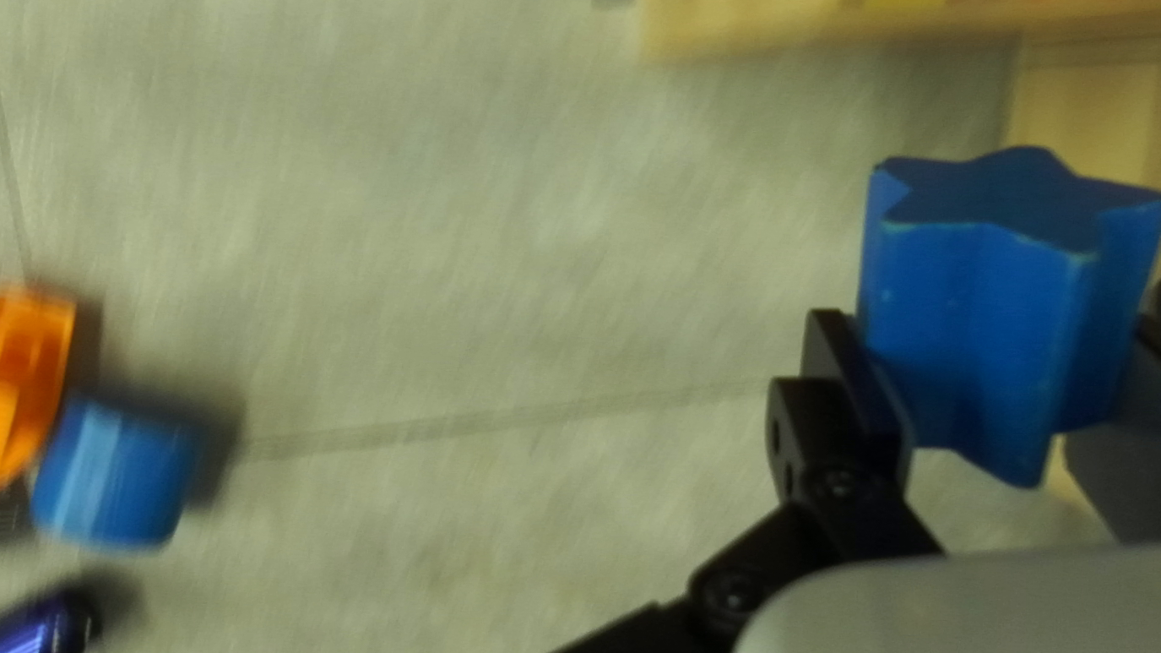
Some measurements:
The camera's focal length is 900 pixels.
The true width of the blue star block is 4.3cm.
The blue star block appears at a camera distance of 12.7cm.
